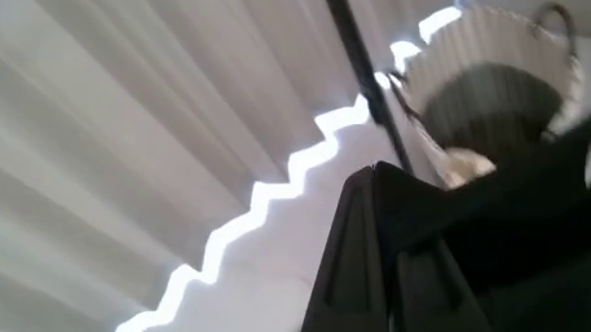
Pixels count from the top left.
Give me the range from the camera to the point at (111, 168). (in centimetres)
112.3cm
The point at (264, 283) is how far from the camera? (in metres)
1.289m
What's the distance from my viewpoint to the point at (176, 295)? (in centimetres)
136.5cm
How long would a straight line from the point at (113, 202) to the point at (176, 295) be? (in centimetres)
39.7cm
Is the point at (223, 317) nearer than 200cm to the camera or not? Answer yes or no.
Yes
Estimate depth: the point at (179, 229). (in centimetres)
129.1cm
